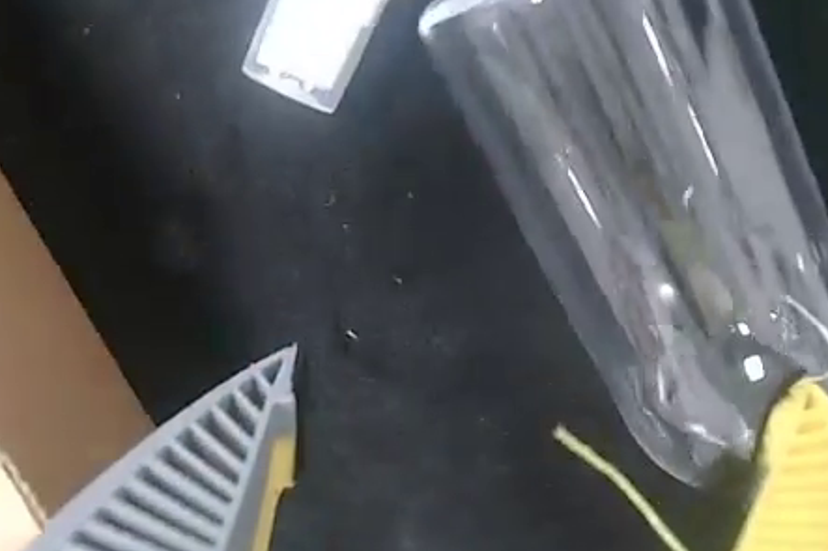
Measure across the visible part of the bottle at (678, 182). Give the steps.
True size ≈ 5.3 cm
Endpoints: (527, 242), (797, 136)
Size in the image = √((797 − 527)² + (242 − 136)²) = 290 px
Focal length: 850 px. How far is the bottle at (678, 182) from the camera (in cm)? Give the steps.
Distance from the camera = focal length × true size ÷ size in the image = 850 × 5.3 ÷ 290 = 15.5 cm
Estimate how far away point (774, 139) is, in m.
0.156
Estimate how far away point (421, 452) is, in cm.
17.2
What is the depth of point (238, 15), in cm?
16.4
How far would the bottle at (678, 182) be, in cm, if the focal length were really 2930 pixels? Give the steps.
Distance from the camera = focal length × true size ÷ size in the image = 2930 × 5.3 ÷ 290 = 53.5 cm
